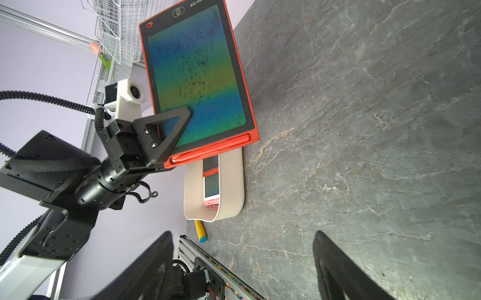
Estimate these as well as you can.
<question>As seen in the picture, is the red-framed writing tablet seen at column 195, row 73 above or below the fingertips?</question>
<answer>Above.</answer>
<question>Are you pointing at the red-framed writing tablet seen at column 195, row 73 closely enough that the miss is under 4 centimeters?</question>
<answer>No.</answer>
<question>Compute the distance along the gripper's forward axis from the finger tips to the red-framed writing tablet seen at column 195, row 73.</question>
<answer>18.1 centimeters.</answer>
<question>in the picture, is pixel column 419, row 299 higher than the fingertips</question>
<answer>No.</answer>
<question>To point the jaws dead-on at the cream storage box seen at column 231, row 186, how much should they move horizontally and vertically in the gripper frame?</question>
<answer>Left 2.7 centimeters, down 16.9 centimeters.</answer>
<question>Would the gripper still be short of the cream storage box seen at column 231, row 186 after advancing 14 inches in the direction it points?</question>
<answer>No.</answer>
